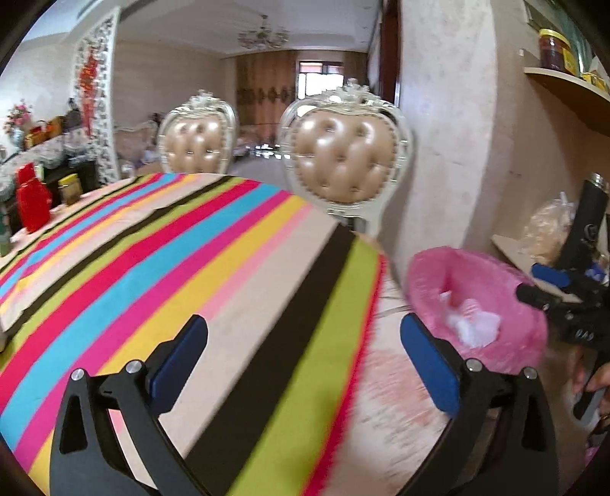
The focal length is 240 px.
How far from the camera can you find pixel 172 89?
9.461ft

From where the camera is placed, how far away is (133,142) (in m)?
2.316

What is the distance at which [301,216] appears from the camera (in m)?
0.434

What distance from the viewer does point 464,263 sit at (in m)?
0.327

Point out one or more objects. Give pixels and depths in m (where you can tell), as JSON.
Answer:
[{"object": "striped tablecloth", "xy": [172, 275], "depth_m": 0.277}, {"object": "black bottle", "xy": [583, 229]}]

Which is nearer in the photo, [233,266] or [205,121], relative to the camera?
[233,266]

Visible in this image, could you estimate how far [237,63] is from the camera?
13.330 ft

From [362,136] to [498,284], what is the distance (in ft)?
2.387

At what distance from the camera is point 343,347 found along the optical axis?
0.665 feet

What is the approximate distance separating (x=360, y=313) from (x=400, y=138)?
79.8 cm

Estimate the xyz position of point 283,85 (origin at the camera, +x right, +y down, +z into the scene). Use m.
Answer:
(-0.479, -3.651, 4.254)

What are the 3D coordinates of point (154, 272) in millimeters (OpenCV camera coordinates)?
(-209, 31, 277)

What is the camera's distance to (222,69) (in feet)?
13.202

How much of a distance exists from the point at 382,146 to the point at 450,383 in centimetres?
90.2

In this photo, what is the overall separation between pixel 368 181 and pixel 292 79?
479.2 cm

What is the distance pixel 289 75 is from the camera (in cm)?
410.7

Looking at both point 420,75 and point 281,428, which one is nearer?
point 281,428

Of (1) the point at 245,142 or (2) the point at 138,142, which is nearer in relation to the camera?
(2) the point at 138,142
